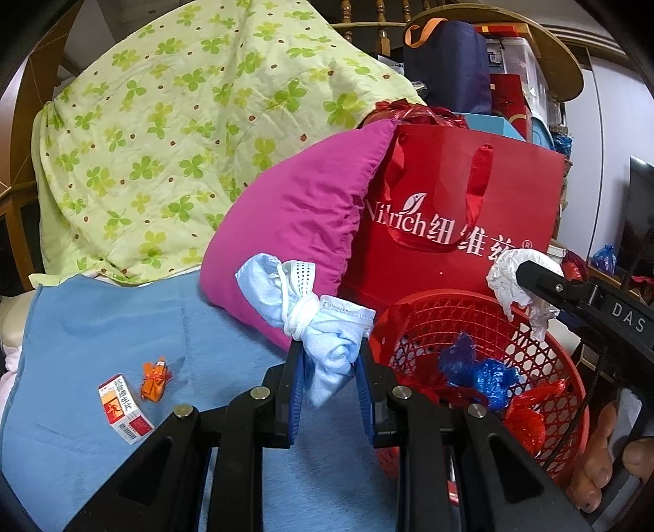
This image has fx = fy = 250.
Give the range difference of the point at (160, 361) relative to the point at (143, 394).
Roughly 4.7 centimetres
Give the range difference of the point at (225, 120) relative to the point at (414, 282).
Roughly 33.5 centimetres
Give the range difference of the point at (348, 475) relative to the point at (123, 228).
Roughly -41.7 centimetres
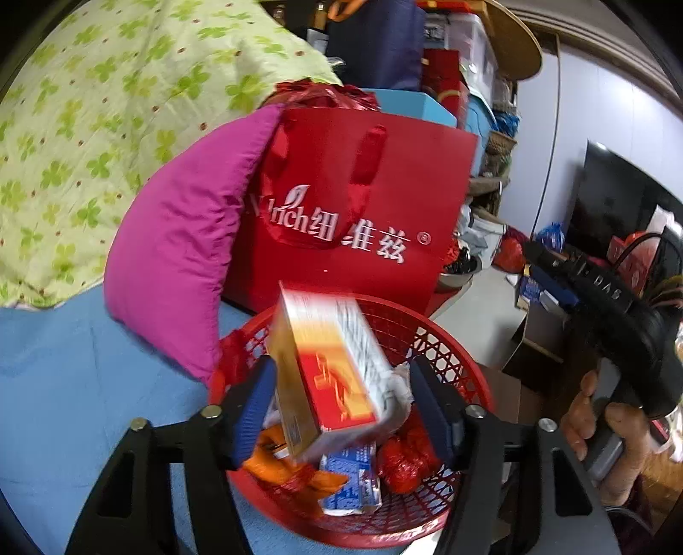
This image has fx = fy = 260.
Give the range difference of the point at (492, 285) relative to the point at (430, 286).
Roughly 123.9 centimetres
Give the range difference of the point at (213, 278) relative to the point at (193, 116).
Roughly -15.4 centimetres
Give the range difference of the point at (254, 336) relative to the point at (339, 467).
Roughly 6.1 centimetres
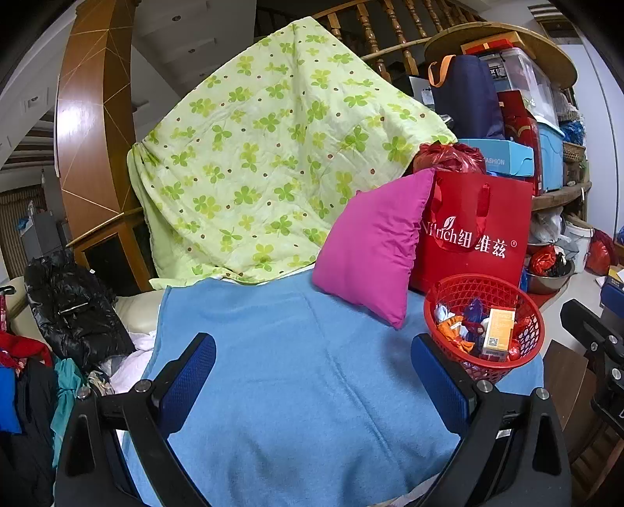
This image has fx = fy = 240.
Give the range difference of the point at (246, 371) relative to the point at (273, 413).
Roughly 11.7 centimetres
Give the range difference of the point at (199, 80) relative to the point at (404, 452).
Roughly 237.7 centimetres
